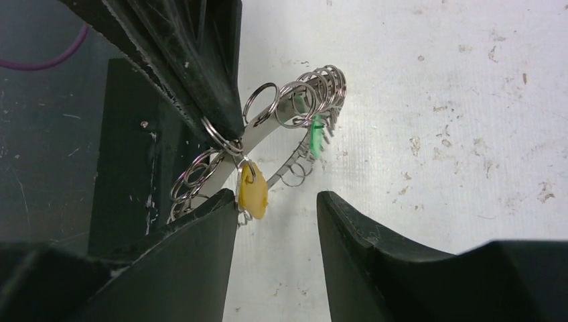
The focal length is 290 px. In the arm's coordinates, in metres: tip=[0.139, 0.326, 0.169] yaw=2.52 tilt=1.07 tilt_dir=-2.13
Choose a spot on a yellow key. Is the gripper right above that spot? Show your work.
Yellow key: pixel (253, 190)
Where the gripper would land: (295, 207)
Gap right in the image ≈ -0.015 m
Gap up in the image ≈ 0.004 m
Image right, in the arm's axes = (cos(yaw), sin(yaw)) = (cos(2.52), sin(2.52)) = (-0.813, 0.582)
Image up, in the arm's axes = (-sin(yaw), cos(yaw)) = (-0.582, -0.813)
Move = gap right × image right + gap up × image up = -0.015 × (-0.813, 0.582) + 0.004 × (-0.582, -0.813) = (0.010, -0.012) m
New position = tip + move = (0.139, 0.326) + (0.010, -0.012) = (0.149, 0.314) m
Distance to move = √(0.010² + (-0.012)²) = 0.016 m
Lined up (within 0.02 m)? 0.016 < 0.02, so yes
